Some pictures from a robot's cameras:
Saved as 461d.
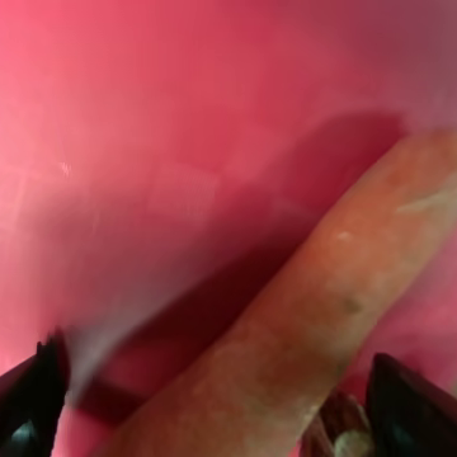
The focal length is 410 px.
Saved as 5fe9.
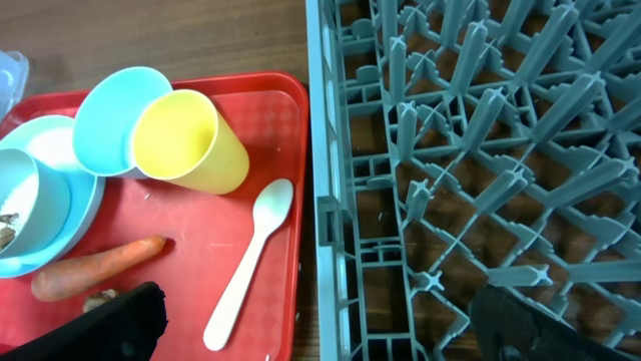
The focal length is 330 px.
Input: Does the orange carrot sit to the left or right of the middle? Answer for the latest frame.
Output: left
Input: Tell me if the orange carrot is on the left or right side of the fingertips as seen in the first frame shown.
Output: right
